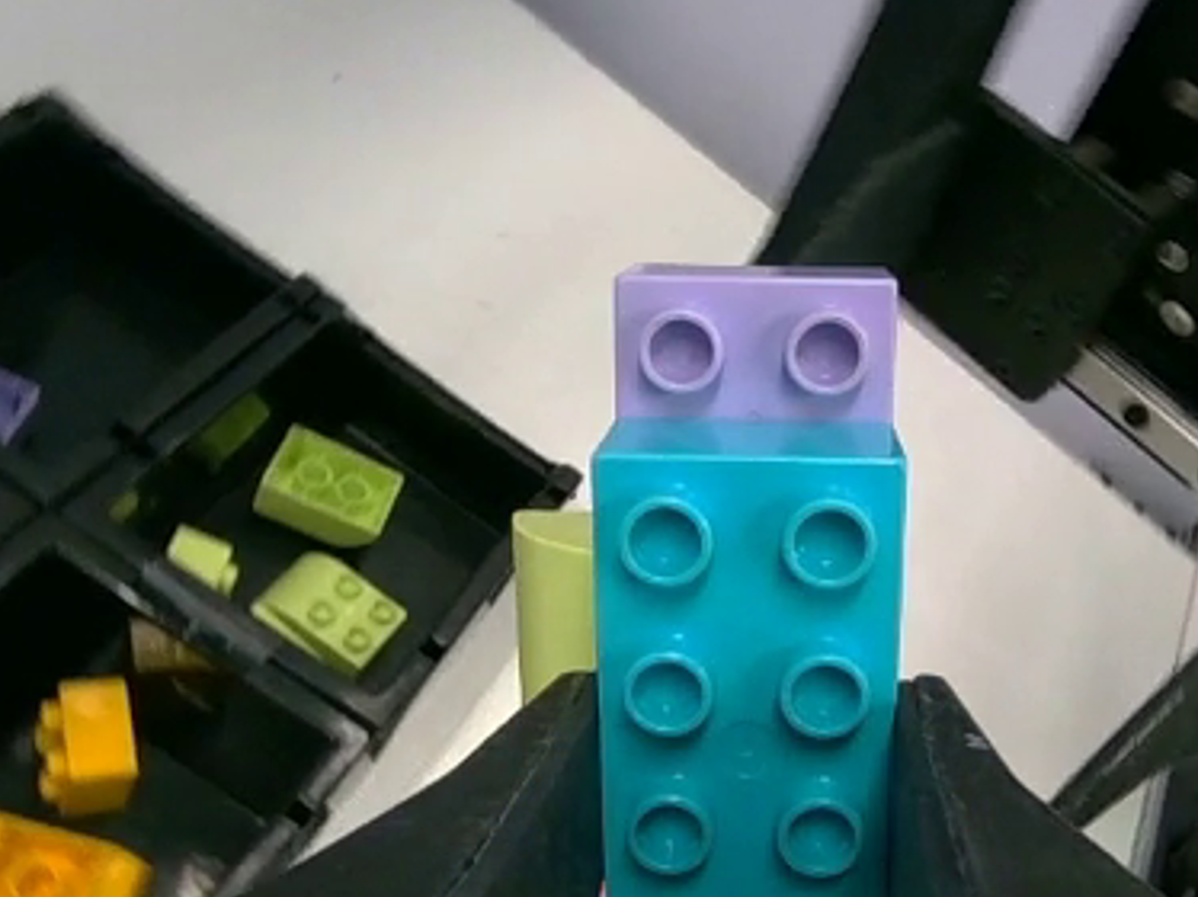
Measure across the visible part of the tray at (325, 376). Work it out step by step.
Actual size ≈ 11.8 cm
Opposite edges: (189, 404), (482, 611)
Size in pixels = √((482 - 189)² + (611 - 404)²) = 359 px
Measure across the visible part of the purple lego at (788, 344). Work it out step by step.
Actual size ≈ 3.0 cm
Opposite edges: (615, 341), (893, 347)
Size in pixels = √((893 - 615)² + (347 - 341)²) = 278 px
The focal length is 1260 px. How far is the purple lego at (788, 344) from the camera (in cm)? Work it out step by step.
Depth = focal length × actual size / size in pixels = 1260 × 3.0 / 278 = 13.6 cm
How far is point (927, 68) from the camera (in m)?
0.198
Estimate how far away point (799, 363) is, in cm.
13.5
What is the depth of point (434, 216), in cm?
62.9
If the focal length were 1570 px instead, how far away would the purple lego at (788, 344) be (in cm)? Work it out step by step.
Depth = focal length × actual size / size in pixels = 1570 × 3.0 / 278 = 16.9 cm
